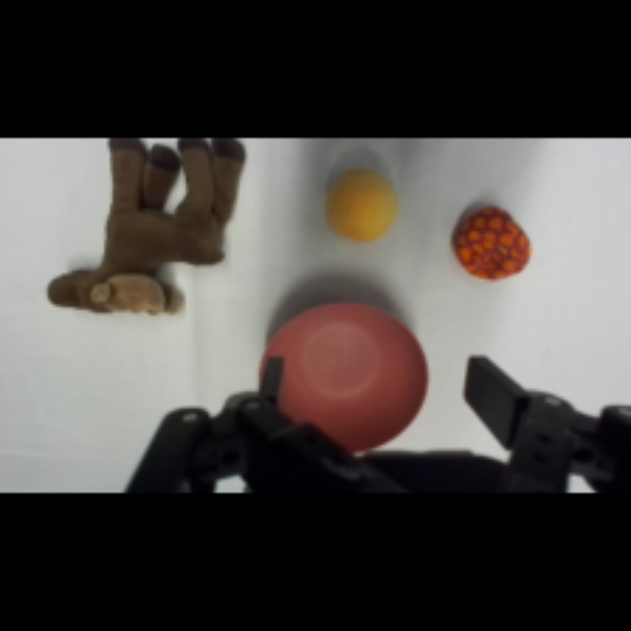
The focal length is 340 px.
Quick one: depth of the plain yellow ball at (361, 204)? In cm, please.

30.3 cm.

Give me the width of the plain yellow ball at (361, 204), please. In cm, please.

6.4 cm.

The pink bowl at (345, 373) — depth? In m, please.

0.413 m.

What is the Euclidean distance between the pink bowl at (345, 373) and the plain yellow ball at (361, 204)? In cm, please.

20.1 cm.

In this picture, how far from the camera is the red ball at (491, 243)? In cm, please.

32.2 cm.

